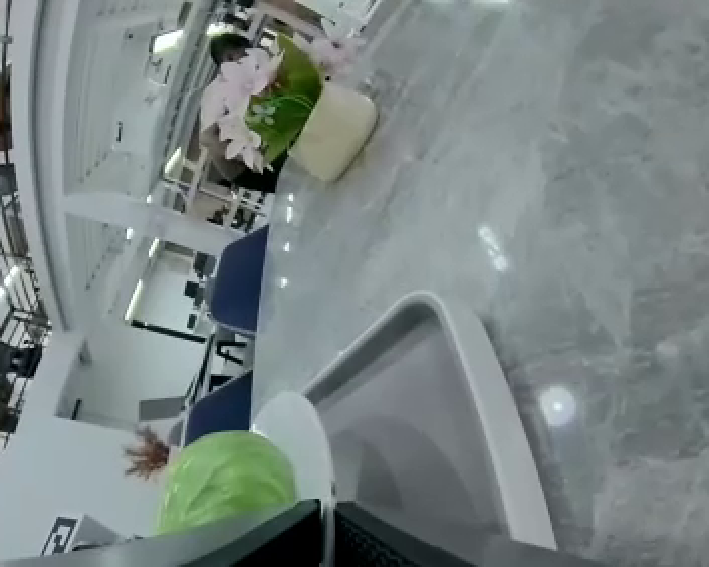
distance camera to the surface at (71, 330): 3.4 metres
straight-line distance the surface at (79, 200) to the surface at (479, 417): 3.6 metres
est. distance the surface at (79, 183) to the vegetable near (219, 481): 3.9 metres
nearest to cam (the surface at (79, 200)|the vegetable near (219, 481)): the vegetable near (219, 481)
